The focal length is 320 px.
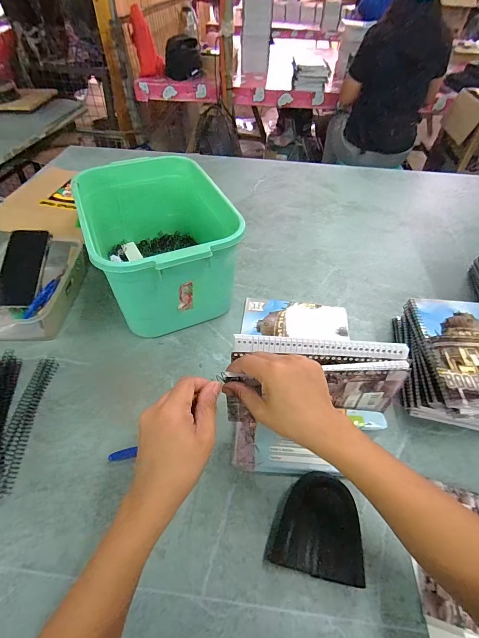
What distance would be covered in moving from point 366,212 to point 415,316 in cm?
49.9

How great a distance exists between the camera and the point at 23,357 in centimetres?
54.8

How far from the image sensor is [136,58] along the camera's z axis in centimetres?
208.5

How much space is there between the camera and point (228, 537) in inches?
15.44

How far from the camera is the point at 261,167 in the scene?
111.1cm

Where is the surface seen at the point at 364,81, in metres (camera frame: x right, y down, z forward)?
(0.591, -1.128, 1.515)

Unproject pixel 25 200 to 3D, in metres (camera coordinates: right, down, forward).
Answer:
(-0.509, -0.281, 0.760)

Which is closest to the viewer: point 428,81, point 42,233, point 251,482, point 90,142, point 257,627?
point 257,627

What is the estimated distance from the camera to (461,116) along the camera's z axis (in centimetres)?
166.4

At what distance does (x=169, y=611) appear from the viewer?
1.138 feet

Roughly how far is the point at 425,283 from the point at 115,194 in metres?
0.701

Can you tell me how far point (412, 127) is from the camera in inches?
62.82

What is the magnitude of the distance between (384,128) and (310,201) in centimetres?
101.2

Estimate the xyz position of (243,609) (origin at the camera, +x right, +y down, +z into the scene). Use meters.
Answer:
(0.005, 0.316, 0.348)

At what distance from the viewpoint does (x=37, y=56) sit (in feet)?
6.766

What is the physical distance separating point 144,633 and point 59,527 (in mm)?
155

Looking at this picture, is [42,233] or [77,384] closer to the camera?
[77,384]

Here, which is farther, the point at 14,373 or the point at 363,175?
the point at 363,175

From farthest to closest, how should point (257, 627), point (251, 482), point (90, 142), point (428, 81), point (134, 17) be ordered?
1. point (90, 142)
2. point (134, 17)
3. point (428, 81)
4. point (251, 482)
5. point (257, 627)

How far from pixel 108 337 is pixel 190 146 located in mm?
1936

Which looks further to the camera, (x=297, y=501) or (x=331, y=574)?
(x=297, y=501)

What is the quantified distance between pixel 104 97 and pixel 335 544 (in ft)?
8.566

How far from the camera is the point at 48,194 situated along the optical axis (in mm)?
768
